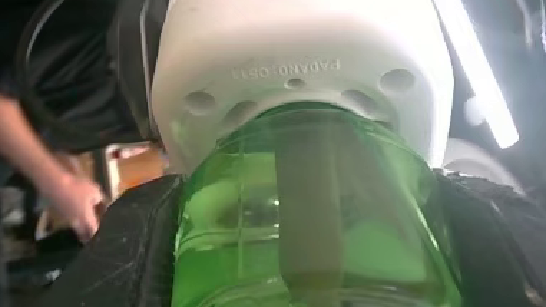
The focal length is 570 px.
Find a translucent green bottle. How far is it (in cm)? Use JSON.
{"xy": [315, 280], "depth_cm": 6.9}
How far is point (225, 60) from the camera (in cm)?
9.0
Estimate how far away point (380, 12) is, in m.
0.088
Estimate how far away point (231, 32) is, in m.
0.089
